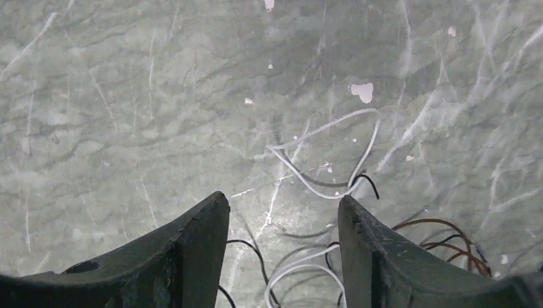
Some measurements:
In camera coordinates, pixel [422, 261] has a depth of 8 cm.
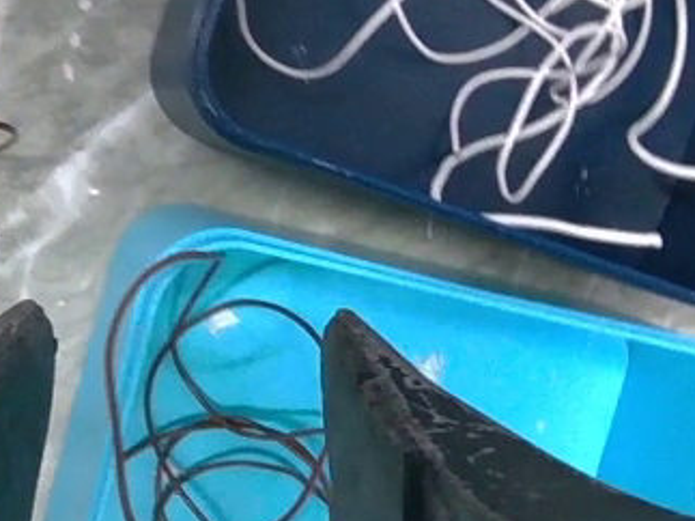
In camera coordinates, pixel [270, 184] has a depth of 28 cm.
